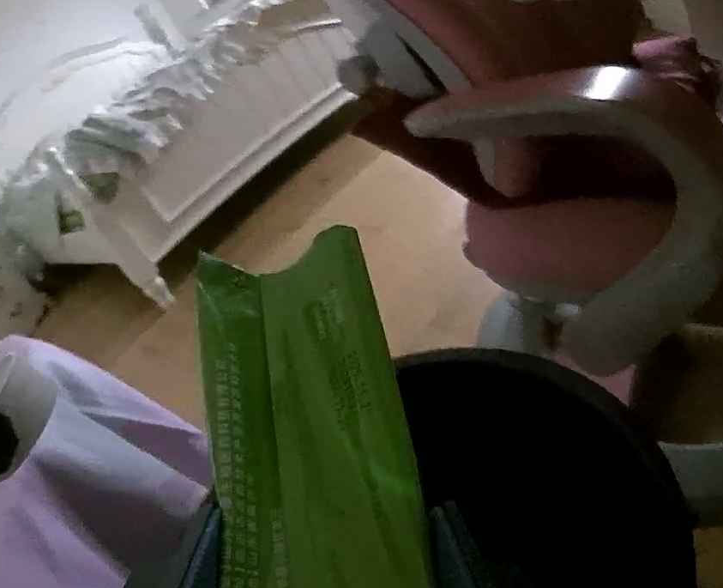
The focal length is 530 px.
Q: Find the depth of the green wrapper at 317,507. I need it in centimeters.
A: That's 12.0 cm.
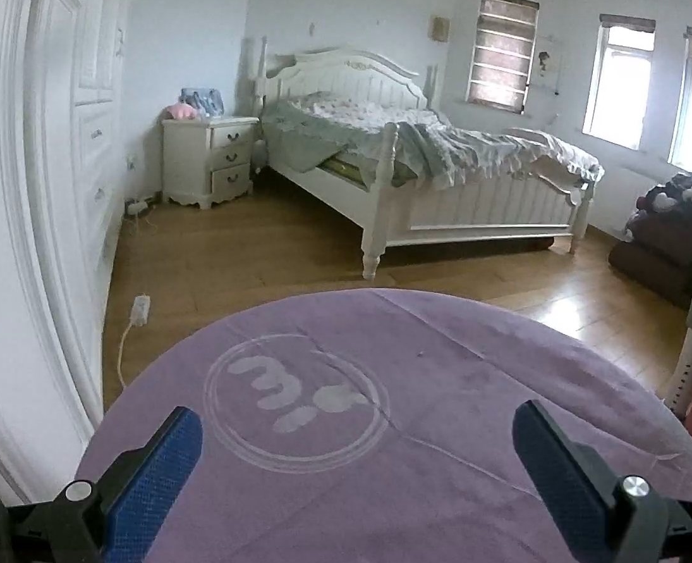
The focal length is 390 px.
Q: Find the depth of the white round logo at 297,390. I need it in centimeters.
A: That's 32.7 cm.
